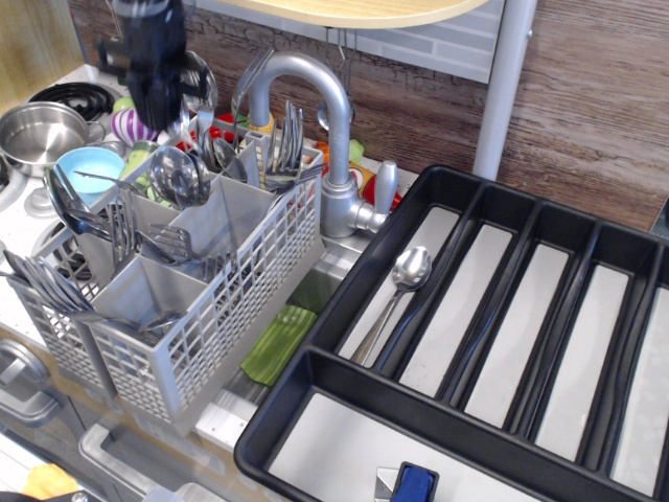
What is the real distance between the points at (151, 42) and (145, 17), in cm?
2.0
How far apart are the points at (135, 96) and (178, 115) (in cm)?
4.2
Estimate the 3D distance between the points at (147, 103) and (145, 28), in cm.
7.2
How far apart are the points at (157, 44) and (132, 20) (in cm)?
2.4
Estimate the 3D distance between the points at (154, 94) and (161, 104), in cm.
0.9
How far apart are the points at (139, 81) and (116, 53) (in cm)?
2.7
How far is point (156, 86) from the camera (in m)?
0.509
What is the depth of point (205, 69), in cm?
49.7
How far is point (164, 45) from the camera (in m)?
0.498
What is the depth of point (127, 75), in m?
0.513
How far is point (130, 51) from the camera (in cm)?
49.9
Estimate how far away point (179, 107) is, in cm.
54.7
